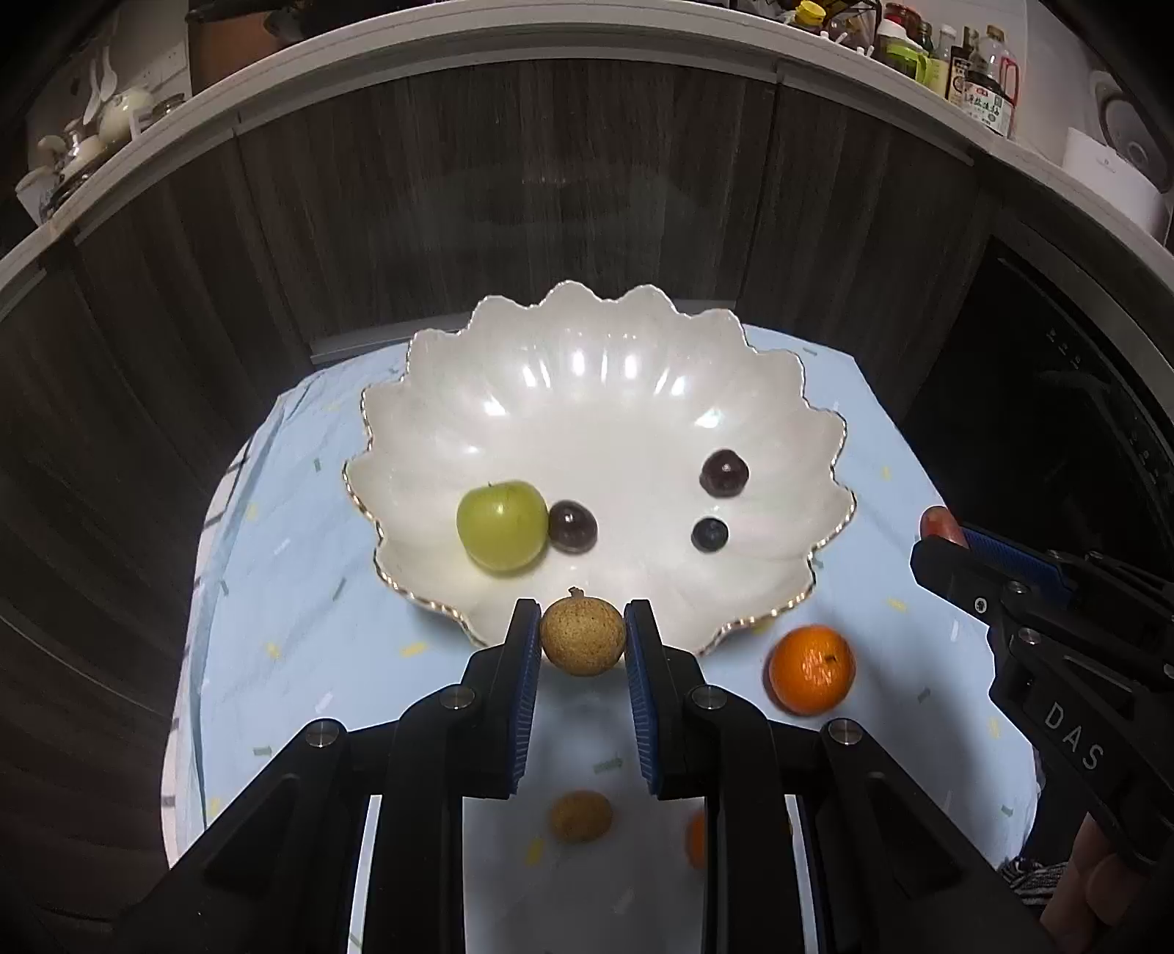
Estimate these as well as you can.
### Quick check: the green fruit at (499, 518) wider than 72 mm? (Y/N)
N.

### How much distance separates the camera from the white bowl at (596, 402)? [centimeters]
32.7 cm.

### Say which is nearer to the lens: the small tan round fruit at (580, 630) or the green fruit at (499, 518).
The small tan round fruit.

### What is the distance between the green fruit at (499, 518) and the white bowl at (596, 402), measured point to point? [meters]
0.145 m.

